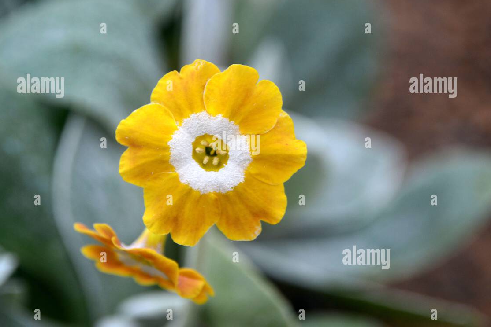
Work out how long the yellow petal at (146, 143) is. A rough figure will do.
1 centimetre
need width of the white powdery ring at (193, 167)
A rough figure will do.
1 centimetre
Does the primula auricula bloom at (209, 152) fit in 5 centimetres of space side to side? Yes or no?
Yes
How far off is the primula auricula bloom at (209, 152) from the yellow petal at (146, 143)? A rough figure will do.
1 centimetre
